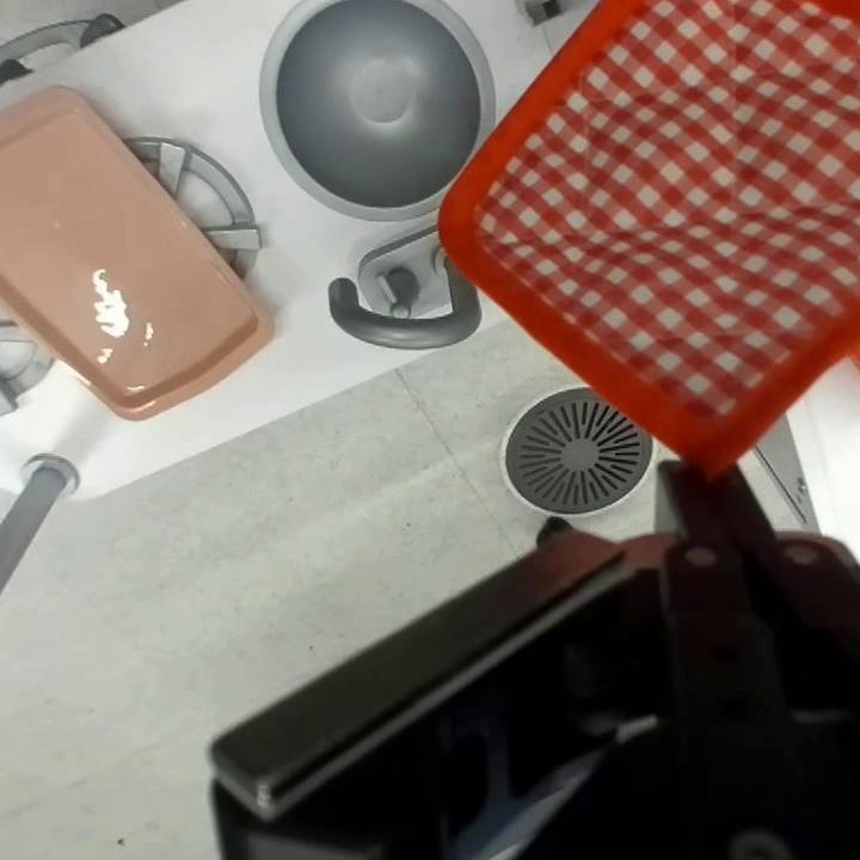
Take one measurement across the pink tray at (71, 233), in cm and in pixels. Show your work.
Physical size ~ 14.7 cm
Opposite edges: (19, 322), (167, 193)
Apparent size = sqrt((167 - 19)**2 + (322 - 193)**2) = 196 px
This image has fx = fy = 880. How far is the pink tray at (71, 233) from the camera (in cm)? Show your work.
Distance from the camera = focal length * physical size / apparent size = 880 * 14.7 / 196 = 66.0 cm
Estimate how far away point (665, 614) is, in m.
0.109
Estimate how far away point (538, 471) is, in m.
1.292
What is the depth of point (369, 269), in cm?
66.0
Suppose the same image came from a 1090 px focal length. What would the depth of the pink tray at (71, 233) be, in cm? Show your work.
Distance from the camera = focal length * physical size / apparent size = 1090 * 14.7 / 196 = 81.8 cm
